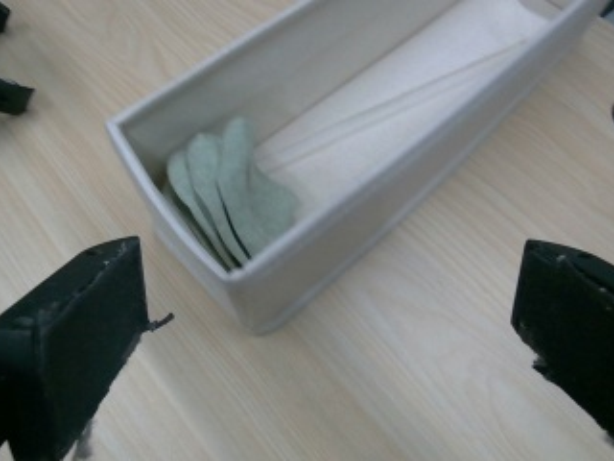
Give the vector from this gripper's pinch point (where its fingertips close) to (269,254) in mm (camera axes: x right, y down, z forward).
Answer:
(-19, 3, 49)

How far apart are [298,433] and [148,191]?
155 millimetres

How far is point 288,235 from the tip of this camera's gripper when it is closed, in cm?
5.6

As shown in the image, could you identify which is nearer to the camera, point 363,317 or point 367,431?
point 367,431

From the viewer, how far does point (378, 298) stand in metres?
0.268

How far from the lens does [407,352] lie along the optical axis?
0.837 feet

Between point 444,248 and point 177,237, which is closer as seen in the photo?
point 177,237

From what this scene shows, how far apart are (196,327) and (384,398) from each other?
0.389 feet

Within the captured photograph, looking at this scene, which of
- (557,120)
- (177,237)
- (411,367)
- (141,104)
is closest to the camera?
(177,237)

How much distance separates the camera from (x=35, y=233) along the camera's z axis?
268mm

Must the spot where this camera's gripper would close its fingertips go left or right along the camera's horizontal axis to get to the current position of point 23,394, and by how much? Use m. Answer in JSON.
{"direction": "left", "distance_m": 0.045}

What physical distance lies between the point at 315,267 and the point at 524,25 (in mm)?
309

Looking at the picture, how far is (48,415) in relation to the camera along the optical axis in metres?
0.059

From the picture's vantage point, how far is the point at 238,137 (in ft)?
0.797

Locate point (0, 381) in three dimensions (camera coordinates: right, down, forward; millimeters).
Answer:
(-43, 21, 57)

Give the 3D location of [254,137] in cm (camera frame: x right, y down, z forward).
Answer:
(-3.6, -6.3, 28.1)

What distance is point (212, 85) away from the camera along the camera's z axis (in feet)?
0.705

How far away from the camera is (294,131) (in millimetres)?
304

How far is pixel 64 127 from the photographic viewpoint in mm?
306

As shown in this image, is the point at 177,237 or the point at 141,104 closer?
the point at 177,237

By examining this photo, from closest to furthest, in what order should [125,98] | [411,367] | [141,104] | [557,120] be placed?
1. [141,104]
2. [411,367]
3. [125,98]
4. [557,120]

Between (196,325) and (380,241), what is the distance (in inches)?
5.18

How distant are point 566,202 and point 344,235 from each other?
0.198m

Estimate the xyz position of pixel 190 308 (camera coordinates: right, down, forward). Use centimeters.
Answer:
(-7.2, 4.8, 25.6)

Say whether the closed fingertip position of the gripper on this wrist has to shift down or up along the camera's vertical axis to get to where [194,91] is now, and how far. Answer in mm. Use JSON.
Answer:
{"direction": "up", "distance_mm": 77}

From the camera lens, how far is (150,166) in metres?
0.223

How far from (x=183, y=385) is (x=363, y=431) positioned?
0.106m
